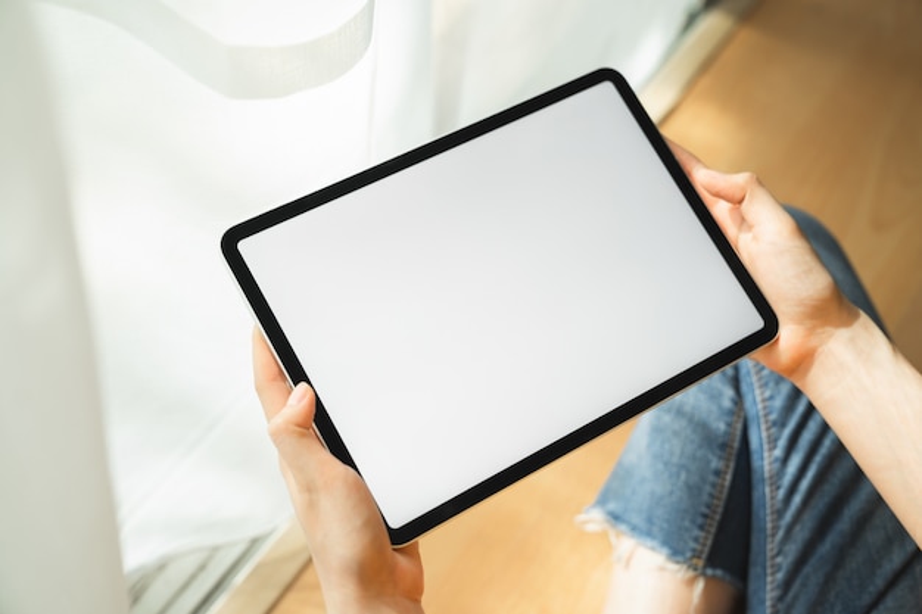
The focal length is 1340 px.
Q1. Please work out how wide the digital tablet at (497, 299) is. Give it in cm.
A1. 26.8 cm

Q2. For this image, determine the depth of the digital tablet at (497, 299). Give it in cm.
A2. 79.2 cm

